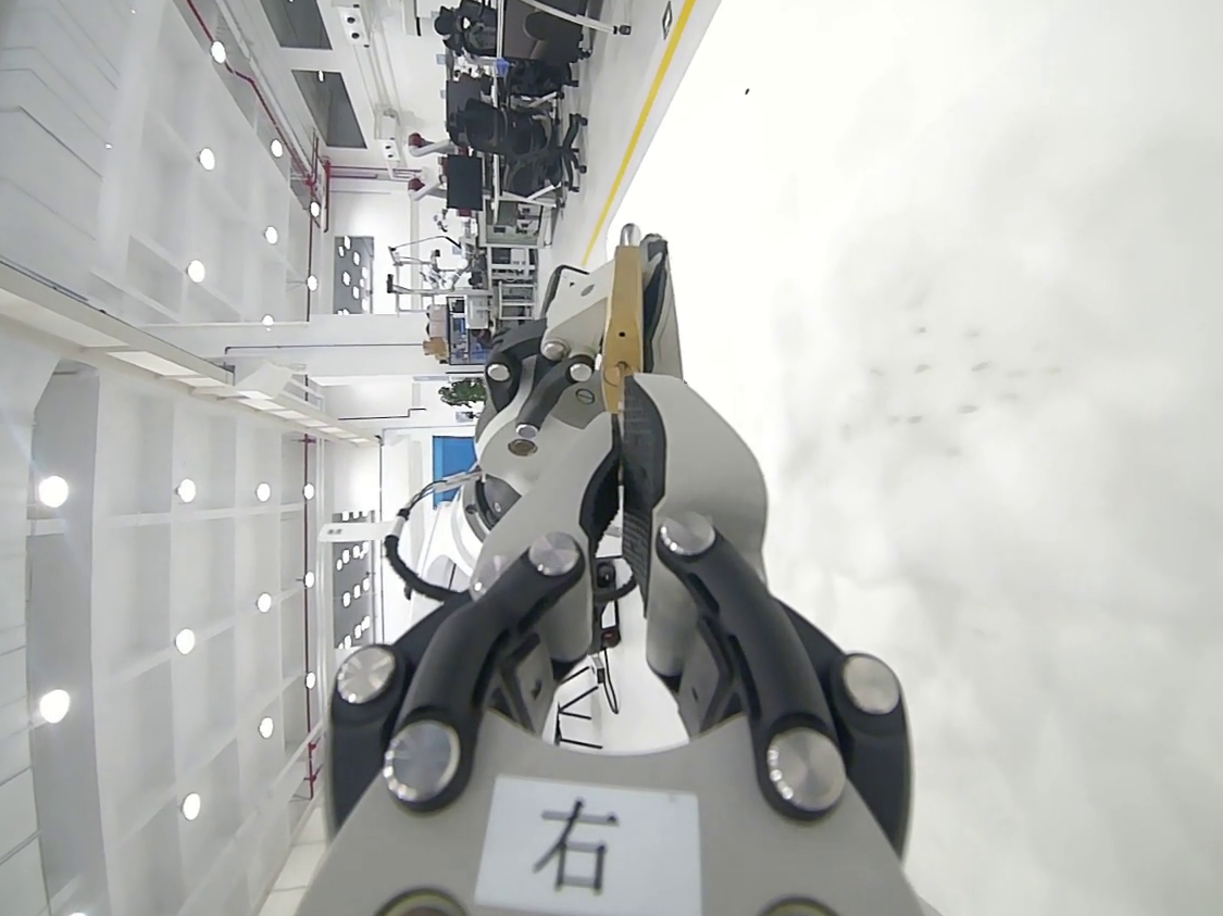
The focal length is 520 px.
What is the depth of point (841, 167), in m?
0.281
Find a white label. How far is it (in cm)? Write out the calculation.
Pixel: (566, 848)
Edges: (485, 841), (699, 861)
Span in the image = sqrt((699 - 485)^2 + (861 - 841)^2) = 215 px
Physical span ≈ 2.8 cm
Distance = focal length * physical span / span in the image = 520 * 2.8 / 215 = 6.8 cm
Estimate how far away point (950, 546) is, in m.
0.239
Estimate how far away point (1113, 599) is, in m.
0.175
